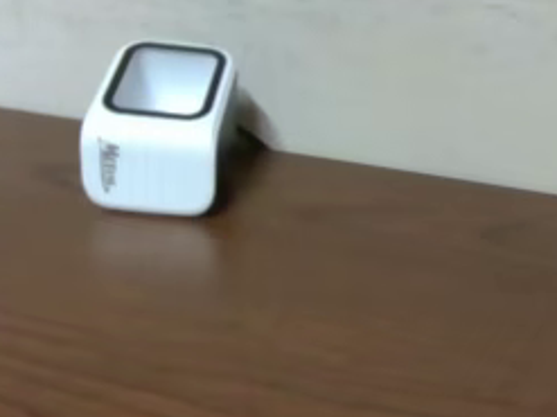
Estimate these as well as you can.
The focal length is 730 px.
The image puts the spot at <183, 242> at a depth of 19.5 in.
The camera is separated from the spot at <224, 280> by 17.9 in.
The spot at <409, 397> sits 14.0 in from the camera.
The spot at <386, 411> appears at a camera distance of 13.6 in.
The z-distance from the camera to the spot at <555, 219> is 21.2 in.
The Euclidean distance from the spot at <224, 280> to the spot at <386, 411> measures 5.8 in.
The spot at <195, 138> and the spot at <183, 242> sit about 2.7 in from each other.
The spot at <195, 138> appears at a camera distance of 19.8 in.
